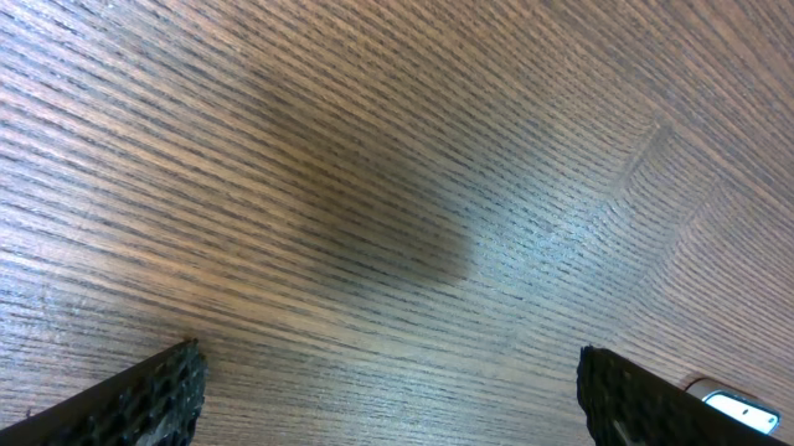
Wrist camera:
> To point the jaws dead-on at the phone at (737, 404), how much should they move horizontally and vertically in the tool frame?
right: 6.0 in, down: 3.1 in
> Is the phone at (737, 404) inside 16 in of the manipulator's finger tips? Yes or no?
yes
